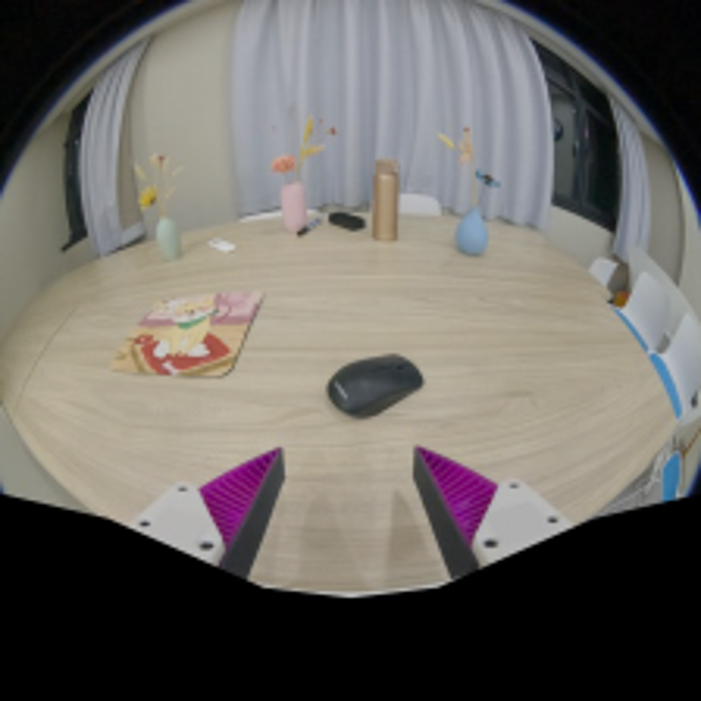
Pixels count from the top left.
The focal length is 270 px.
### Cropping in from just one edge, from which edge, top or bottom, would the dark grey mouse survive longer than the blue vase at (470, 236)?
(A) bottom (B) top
(B) top

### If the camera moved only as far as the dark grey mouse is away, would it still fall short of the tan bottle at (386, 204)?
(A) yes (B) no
(A) yes

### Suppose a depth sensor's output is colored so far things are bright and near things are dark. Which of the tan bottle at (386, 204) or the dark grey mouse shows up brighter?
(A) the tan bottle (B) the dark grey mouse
(A) the tan bottle

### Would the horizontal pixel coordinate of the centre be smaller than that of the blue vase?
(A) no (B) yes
(B) yes

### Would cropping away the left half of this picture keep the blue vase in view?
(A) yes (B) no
(A) yes

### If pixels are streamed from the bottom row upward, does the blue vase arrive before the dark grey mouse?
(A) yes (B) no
(B) no

